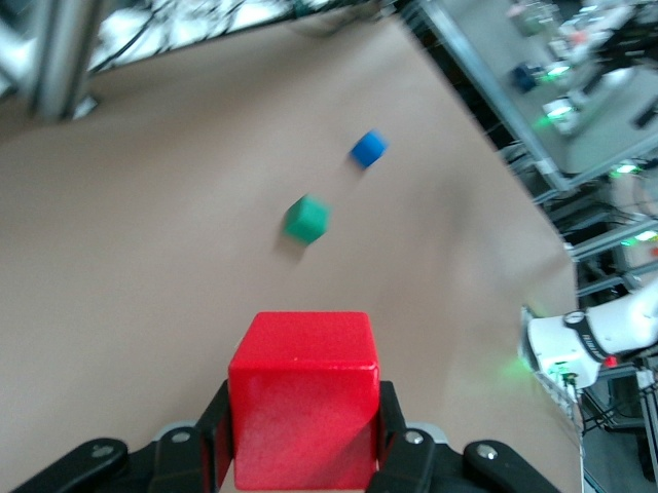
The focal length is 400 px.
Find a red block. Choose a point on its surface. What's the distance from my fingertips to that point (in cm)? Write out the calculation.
Where the fingertips would meet: pixel (307, 401), depth ≈ 16.4 cm
Red block: pixel (303, 395), depth ≈ 12.8 cm
Ahead = object depth - fingertip depth = 12.8 - 16.4 = -3.6 cm
Right of the fingertips ≈ 0.1 cm
Down from the fingertips ≈ -1.5 cm
Distance = sqrt(ahead^2 + right^2 + down^2) = sqrt((-3.6)^2 + 0.1^2 + (-1.5)^2) = 3.9 cm
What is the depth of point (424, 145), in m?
1.118
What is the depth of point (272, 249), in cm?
60.5
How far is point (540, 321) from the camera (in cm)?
103.0
